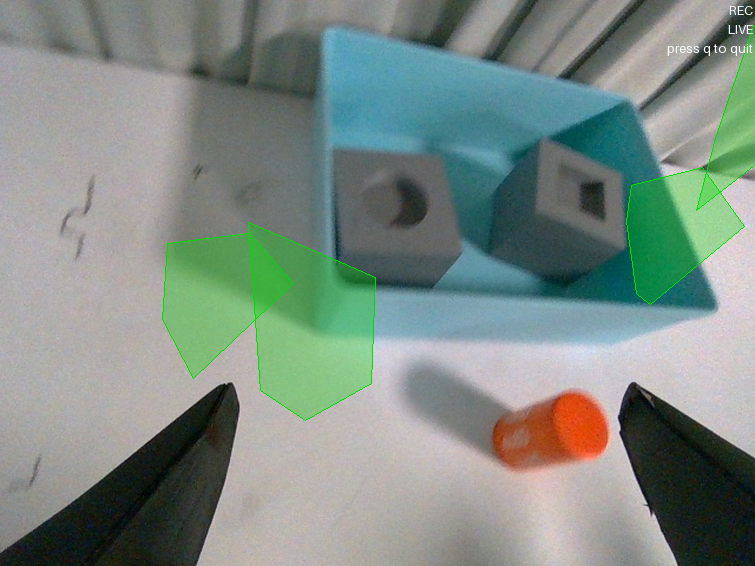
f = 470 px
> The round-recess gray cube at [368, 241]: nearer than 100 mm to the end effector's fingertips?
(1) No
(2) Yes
(1)
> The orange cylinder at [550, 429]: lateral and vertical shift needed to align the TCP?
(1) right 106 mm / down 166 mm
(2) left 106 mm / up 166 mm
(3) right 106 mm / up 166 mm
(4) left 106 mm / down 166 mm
(1)
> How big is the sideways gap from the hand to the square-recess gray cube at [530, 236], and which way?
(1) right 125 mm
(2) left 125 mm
(1)
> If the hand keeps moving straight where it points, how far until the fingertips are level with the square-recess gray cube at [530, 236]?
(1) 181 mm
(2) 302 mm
(2)
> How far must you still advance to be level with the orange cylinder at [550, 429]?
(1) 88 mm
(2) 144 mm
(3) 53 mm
(2)
